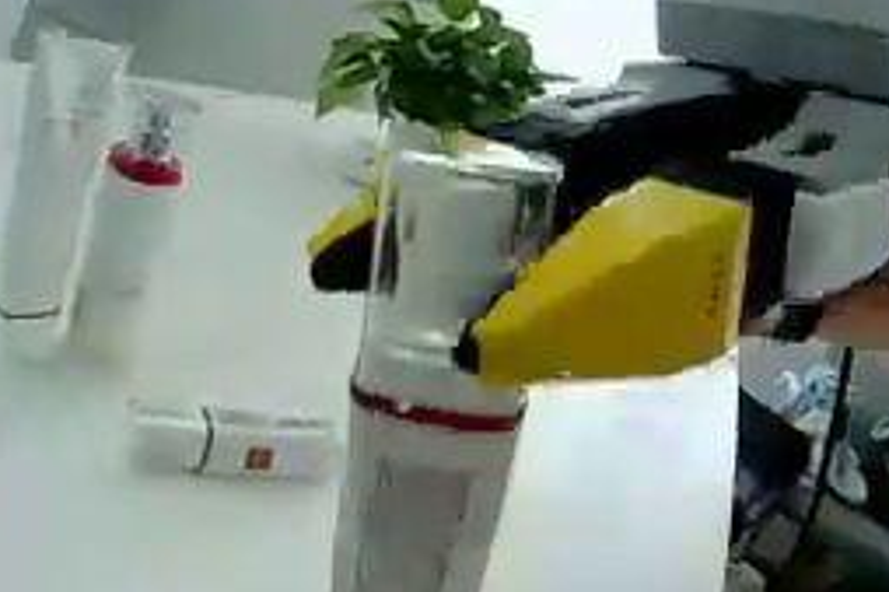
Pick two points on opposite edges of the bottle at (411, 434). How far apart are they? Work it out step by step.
True size ≈ 2.5 cm
Endpoints: (352, 425), (511, 449)
Size in pixels = √((511 - 352)² + (449 - 425)²) = 161 px
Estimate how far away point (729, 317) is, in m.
0.106
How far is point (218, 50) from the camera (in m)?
2.932
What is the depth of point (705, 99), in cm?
16.0
